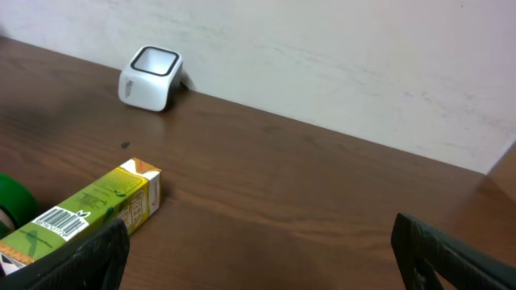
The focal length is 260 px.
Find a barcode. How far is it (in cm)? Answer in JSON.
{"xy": [60, 221], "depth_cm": 19.3}
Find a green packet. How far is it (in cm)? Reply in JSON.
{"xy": [122, 196], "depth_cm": 23.0}
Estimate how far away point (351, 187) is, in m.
0.442
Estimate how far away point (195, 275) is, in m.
0.245
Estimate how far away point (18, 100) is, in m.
0.409
